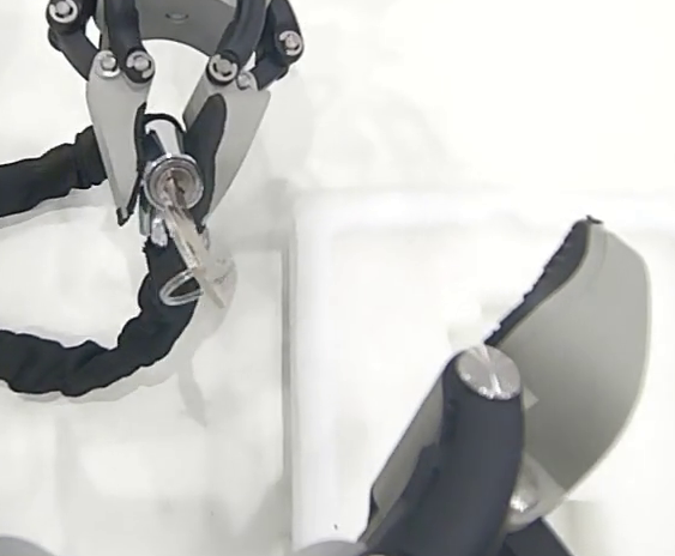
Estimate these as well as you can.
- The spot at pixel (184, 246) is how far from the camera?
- 0.178 m.
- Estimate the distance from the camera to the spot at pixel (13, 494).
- 0.273 m.
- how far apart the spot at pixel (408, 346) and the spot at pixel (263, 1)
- 0.170 m.
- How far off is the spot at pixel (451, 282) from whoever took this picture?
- 0.296 m.
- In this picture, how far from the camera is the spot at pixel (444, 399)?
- 0.087 m.
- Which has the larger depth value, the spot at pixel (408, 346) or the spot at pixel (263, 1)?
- The spot at pixel (408, 346).
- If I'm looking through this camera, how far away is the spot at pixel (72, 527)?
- 0.274 m.
